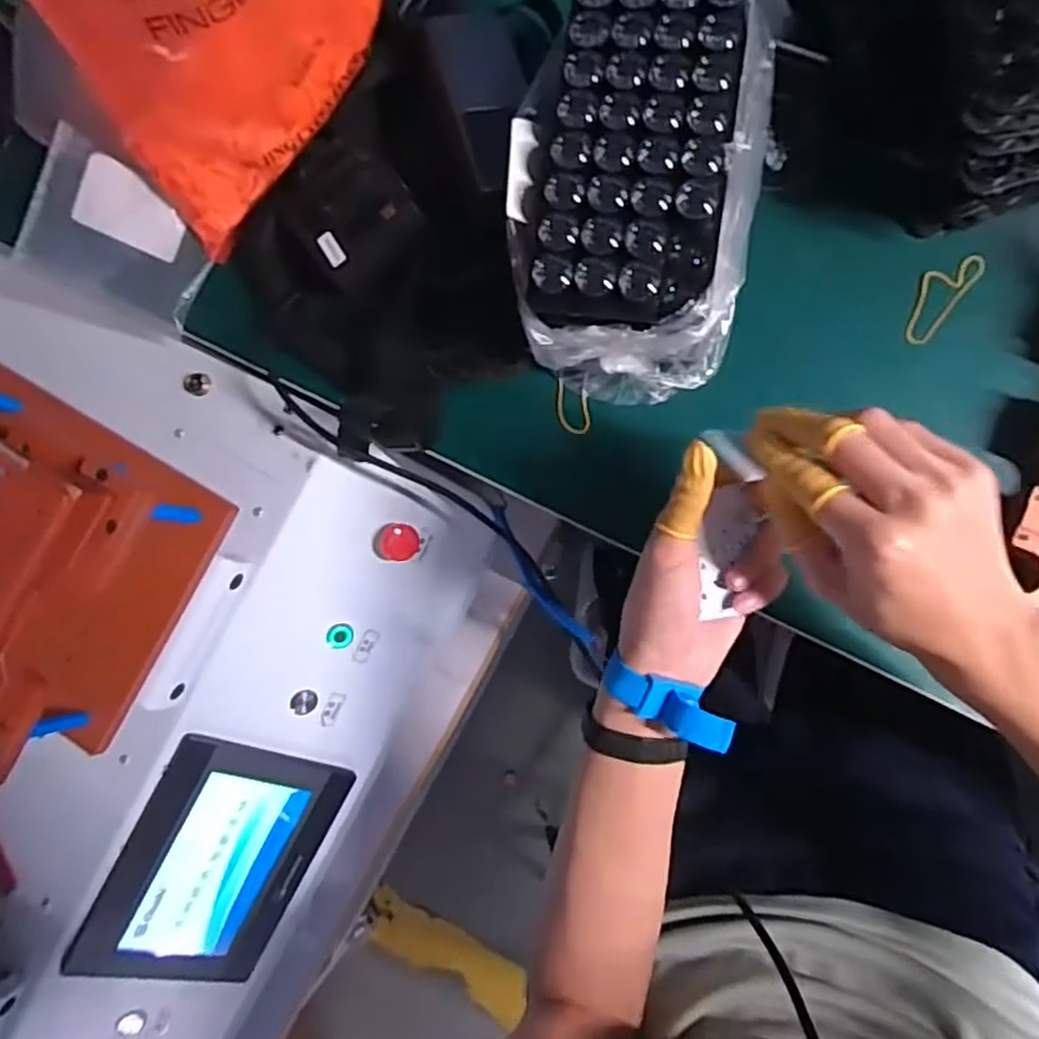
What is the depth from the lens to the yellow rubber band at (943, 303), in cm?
46.0
